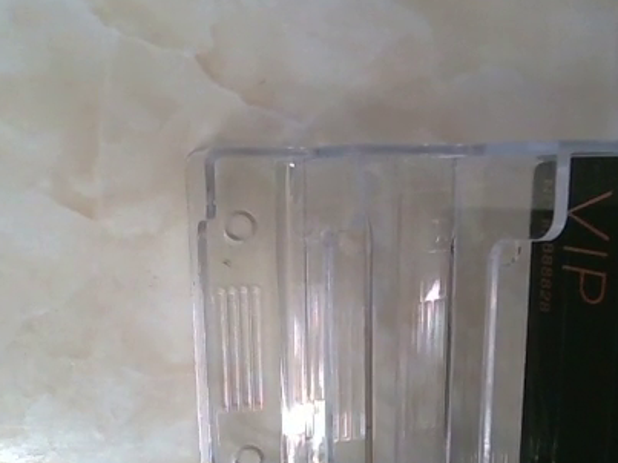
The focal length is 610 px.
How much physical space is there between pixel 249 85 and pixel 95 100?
1.37 inches

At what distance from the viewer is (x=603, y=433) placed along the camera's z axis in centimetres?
9.8

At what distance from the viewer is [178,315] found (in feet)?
0.498

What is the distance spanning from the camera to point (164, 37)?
0.145 metres

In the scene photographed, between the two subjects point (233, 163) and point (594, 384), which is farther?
point (233, 163)

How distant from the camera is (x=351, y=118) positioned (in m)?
0.152

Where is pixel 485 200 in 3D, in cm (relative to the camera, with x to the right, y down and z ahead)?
(4.6, -0.8, 15.6)

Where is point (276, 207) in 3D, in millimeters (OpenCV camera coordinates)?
(-8, -6, 151)

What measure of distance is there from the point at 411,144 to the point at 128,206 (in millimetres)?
71

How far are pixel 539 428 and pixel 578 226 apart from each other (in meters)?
0.043

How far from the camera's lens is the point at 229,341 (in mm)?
154

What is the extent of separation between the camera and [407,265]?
0.508 feet

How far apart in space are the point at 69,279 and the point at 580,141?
0.136 metres

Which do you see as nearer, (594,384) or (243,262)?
(594,384)

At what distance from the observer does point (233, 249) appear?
0.497 feet

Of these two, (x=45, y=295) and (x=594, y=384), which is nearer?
(x=594, y=384)

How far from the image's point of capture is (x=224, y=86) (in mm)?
148

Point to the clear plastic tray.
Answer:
(247, 371)
